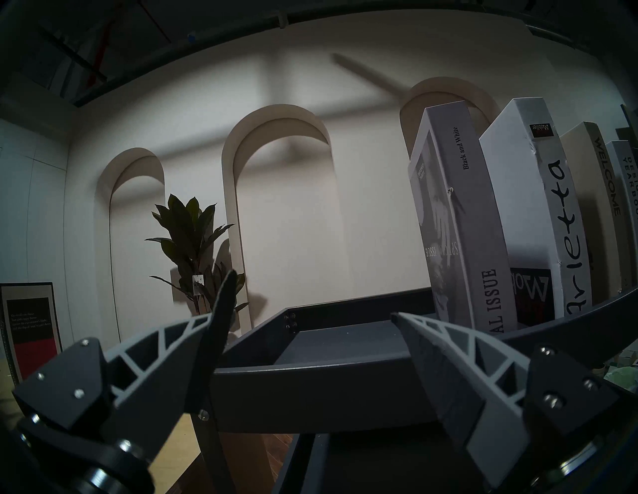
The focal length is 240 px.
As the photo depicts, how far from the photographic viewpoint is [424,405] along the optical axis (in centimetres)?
17.2

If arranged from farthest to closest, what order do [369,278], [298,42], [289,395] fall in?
[298,42] → [369,278] → [289,395]

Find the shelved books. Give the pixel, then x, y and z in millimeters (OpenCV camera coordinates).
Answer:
(463,220), at (129, -24, 203)

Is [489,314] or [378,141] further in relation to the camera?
[378,141]

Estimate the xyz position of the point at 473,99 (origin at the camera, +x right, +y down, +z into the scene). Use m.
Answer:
(1.238, -1.167, 1.671)

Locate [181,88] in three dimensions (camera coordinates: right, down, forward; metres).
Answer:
(-1.130, -1.348, 1.814)

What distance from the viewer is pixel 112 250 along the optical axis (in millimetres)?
1973

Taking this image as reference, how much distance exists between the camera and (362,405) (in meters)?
0.177

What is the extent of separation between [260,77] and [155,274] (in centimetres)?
178.4

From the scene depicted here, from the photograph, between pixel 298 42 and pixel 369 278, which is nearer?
pixel 369 278

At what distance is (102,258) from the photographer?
1870 millimetres

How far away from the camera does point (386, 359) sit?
177mm

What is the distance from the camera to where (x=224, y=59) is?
70.45 inches

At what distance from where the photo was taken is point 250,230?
184.5 centimetres

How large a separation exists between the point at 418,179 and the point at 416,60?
6.371 feet

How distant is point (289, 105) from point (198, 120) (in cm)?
72.5

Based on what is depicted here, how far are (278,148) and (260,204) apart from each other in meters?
0.472

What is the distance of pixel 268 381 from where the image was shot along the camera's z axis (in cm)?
18.7
